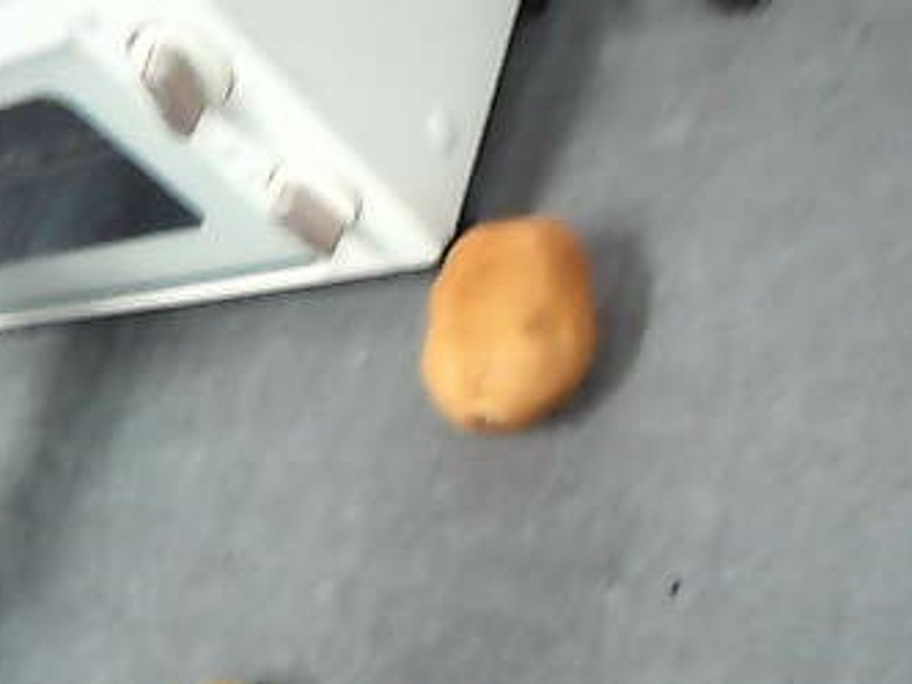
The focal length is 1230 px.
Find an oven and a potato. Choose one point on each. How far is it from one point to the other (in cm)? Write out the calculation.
Oven: pixel (111, 53), depth ≈ 43.4 cm
Potato: pixel (512, 322), depth ≈ 44.1 cm
Gap in the image plane ≈ 16.8 cm
Depth gap = 44.1 - 43.4 = 0.7 cm
Total distance = sqrt(gap in the image plane^2 + depth gap^2) = sqrt(16.8^2 + 0.7^2) = 16.8 cm
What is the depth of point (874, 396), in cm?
41.1
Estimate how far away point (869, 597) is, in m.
0.382
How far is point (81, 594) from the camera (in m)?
0.580
